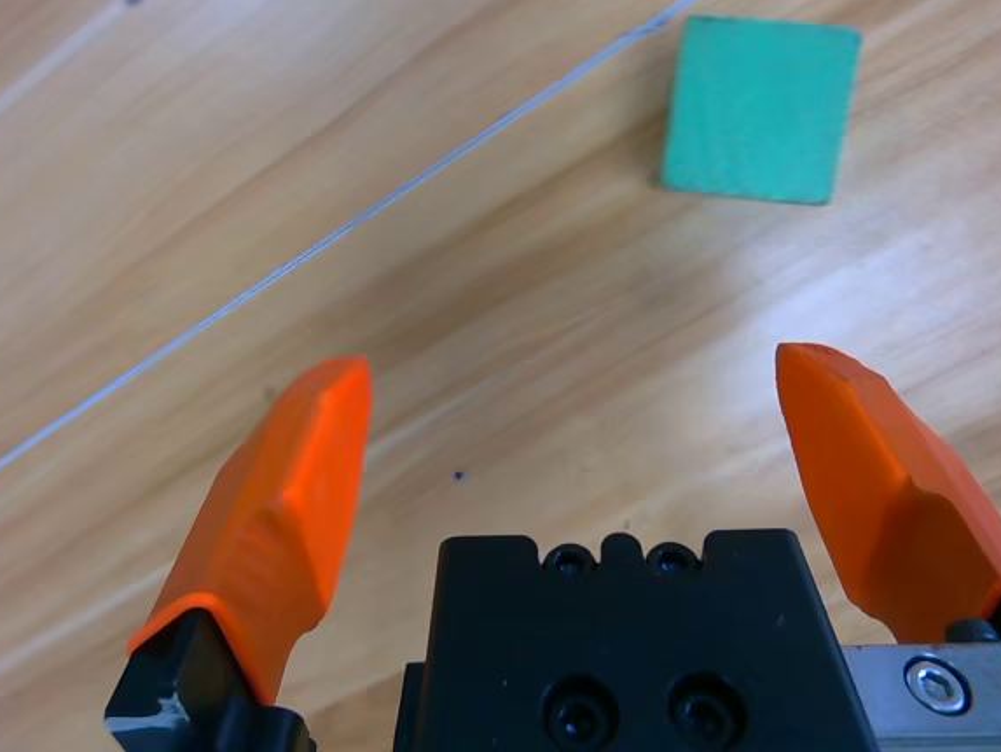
1. 0.8 inches: is the green cube wider than that? Reply YES or NO.
YES
2. Estimate the distance from the camera to the green cube. In inches, please. No need to be exact.
6 inches
